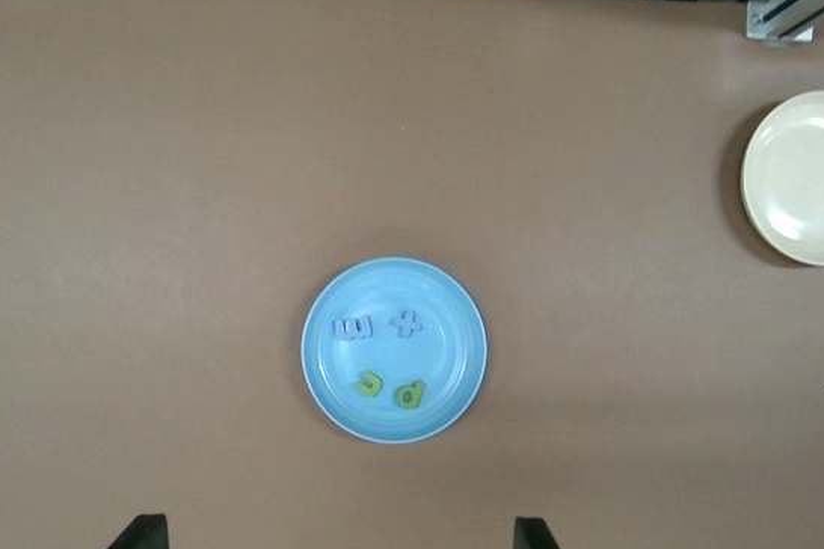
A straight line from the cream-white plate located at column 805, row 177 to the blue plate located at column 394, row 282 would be 50 cm long.
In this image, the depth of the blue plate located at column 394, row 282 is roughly 65 cm.
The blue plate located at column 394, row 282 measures 20 cm across.
